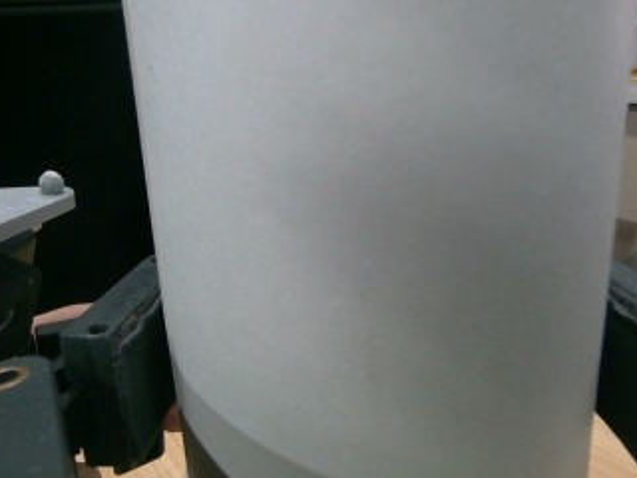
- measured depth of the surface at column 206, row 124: 5.3 centimetres
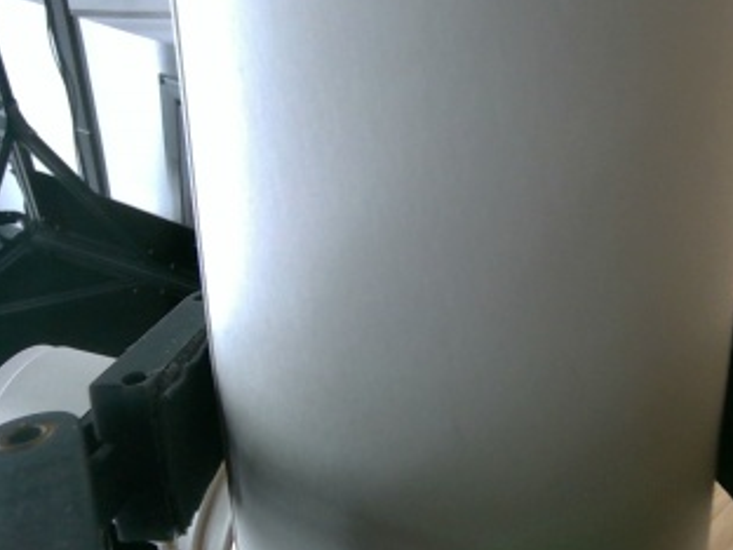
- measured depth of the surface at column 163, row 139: 178.7 centimetres
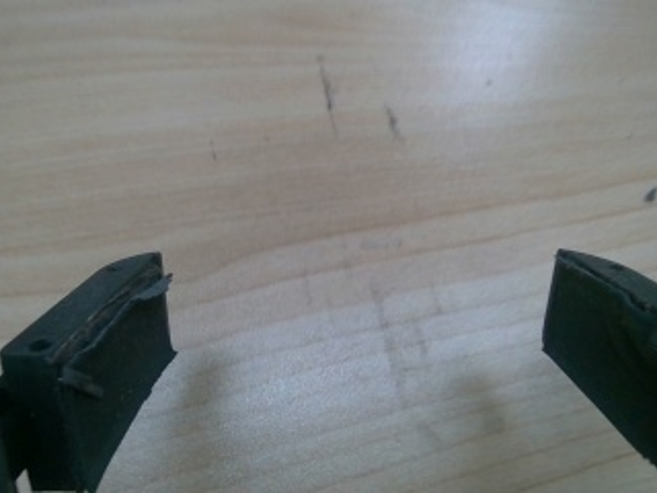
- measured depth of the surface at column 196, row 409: 11.1 centimetres
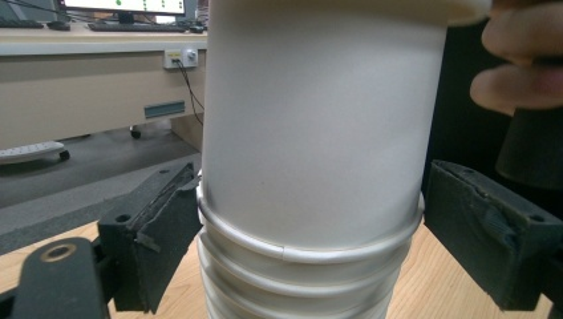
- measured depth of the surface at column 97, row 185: 147.7 centimetres
